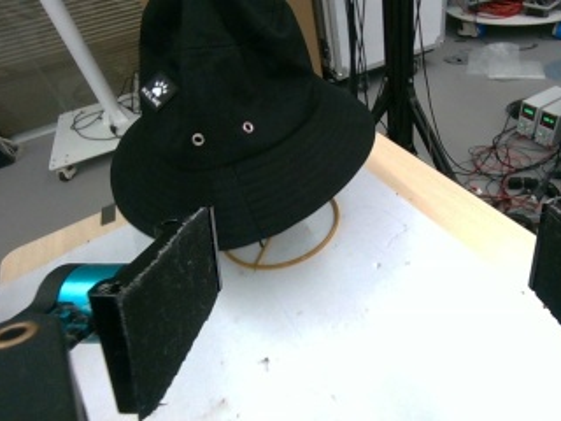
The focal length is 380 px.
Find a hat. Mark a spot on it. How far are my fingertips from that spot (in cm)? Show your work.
Where the fingertips would meet: pixel (365, 232), depth ≈ 11.2 cm
Hat: pixel (235, 132), depth ≈ 29.3 cm
Ahead = object depth - fingertip depth = 29.3 - 11.2 = 18.1 cm
Right of the fingertips ≈ -8.5 cm
Down from the fingertips ≈ -6.6 cm
Straight-line distance = √(ahead² + right² + down²) = √(18.1² + (-8.5)² + (-6.6)²) = 21.1 cm
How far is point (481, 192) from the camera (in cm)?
144.8
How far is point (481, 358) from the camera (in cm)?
33.7
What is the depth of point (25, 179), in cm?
190.9
